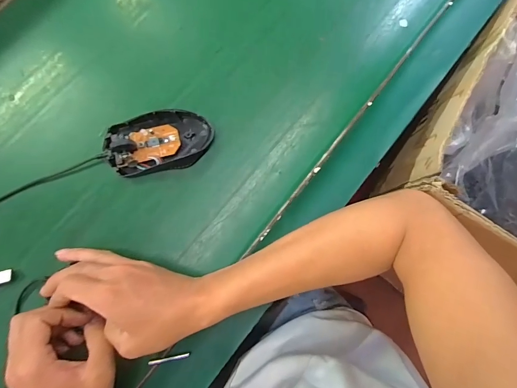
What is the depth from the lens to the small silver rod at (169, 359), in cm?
32.3
